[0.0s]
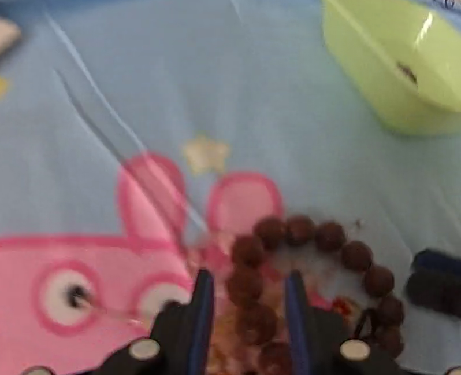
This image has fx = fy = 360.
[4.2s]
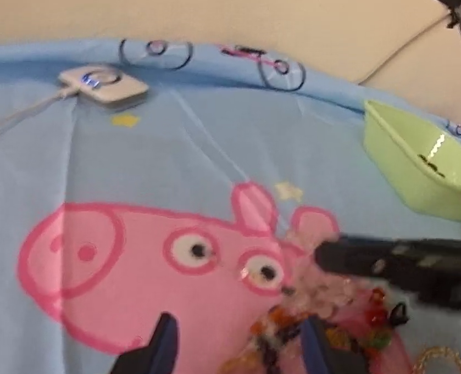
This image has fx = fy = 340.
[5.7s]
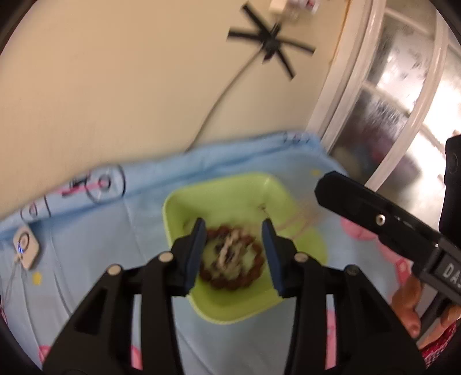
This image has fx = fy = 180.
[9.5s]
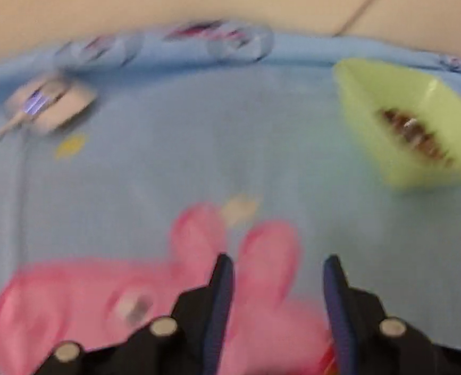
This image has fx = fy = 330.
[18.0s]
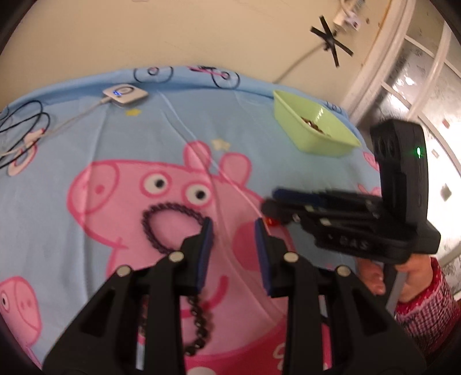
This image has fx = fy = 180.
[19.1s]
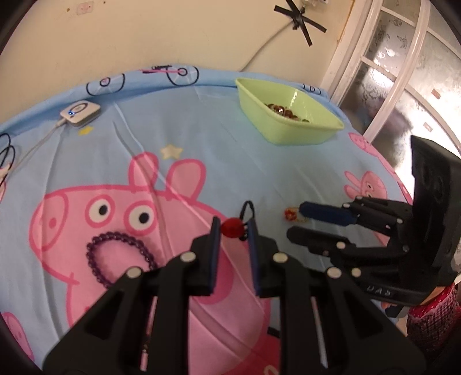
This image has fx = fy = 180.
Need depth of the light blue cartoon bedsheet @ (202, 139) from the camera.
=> 22.9 centimeters
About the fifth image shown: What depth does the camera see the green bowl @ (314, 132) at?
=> 24.5 centimeters
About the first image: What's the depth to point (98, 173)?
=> 17.9 centimeters
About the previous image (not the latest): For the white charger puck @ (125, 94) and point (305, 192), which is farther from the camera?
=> The white charger puck @ (125, 94)
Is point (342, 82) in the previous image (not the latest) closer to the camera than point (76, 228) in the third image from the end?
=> No
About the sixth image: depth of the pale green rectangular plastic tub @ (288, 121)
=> 21.1 centimeters
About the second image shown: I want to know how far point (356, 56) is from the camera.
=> 46.9 centimeters
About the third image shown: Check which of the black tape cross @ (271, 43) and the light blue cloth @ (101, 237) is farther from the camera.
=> The black tape cross
